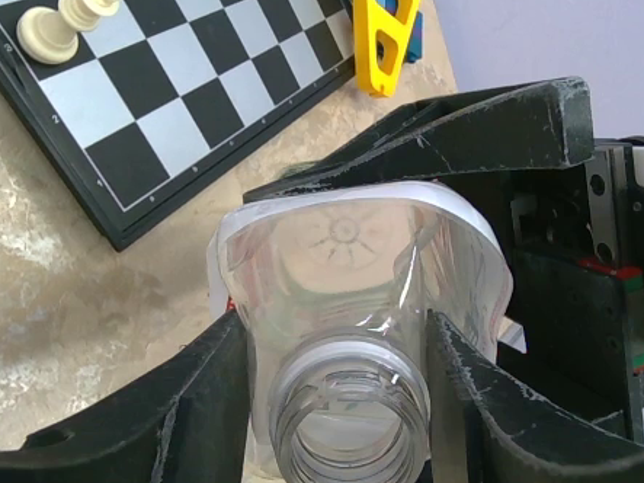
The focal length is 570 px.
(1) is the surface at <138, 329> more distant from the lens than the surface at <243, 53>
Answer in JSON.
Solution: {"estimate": false}
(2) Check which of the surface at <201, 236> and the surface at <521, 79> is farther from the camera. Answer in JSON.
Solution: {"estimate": "surface at <521, 79>"}
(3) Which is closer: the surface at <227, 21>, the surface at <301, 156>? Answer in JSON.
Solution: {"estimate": "surface at <227, 21>"}
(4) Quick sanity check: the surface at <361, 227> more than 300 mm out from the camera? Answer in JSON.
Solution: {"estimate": false}
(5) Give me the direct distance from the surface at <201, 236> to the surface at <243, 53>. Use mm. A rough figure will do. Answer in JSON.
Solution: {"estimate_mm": 126}
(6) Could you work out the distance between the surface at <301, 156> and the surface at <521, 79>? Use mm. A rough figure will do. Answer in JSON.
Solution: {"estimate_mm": 358}
